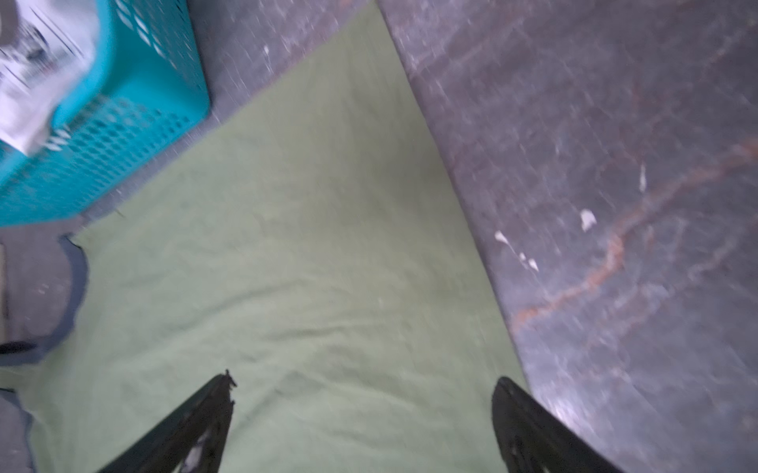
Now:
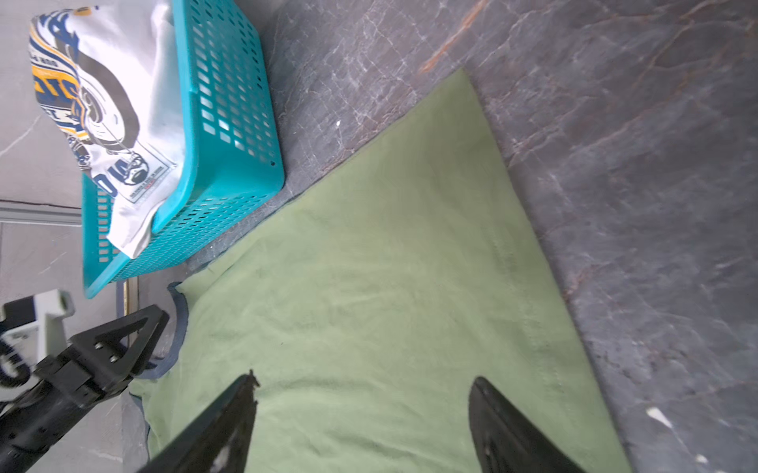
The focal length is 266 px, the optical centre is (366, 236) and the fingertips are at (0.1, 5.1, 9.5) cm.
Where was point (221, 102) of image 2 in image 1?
[137, 2]
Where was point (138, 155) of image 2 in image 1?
[37, 31]
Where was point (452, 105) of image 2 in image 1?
[367, 30]
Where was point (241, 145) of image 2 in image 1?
[162, 53]
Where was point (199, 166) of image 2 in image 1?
[115, 56]
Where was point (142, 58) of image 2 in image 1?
out of view
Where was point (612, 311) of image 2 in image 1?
[475, 173]
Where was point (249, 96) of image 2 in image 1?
[167, 11]
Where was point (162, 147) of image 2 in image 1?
[67, 28]
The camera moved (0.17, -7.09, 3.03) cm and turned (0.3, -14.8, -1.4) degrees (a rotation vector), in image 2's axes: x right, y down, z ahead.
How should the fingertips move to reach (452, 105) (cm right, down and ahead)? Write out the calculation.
Match in image 1: (367, 30)
Lens distortion: small, but non-square pixels can throw off triangulation
Depth by eye: about 17.8 cm
Right of the camera: about 5.8 cm
Down from the camera: about -8.2 cm
From the fingertips = (right, down, depth) - fingertips = (5.8, -8.2, 17.8) - (0.1, 5.1, 9.5) = (5.7, -13.3, 8.3) cm
Between the fingers? no
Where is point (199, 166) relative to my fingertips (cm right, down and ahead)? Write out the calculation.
Match in image 1: (115, 56)
Lens distortion: small
With the camera's turn undone = (115, 56) rotated by (-0.3, 14.8, 1.4) degrees = (225, 84)
Disparity in y = 84 - 166 = -82 px
Pixels from centre = 84 - 236 = -152 px
Depth = (focal length * move down - pixels from centre * move ahead) / disparity = (266 * (-7.09) - (-152) * 3.03) / (-82) = (-1885.94 - (-460.56)) / (-82) = -1425.38 / (-82) = 17.4 cm
Right of the camera: about -11.0 cm
Down from the camera: about -4.3 cm
From the fingertips = (right, down, depth) - fingertips = (-11.0, -4.3, 17.4) - (0.1, 5.1, 9.5) = (-11.1, -9.4, 7.9) cm
Between the fingers? no
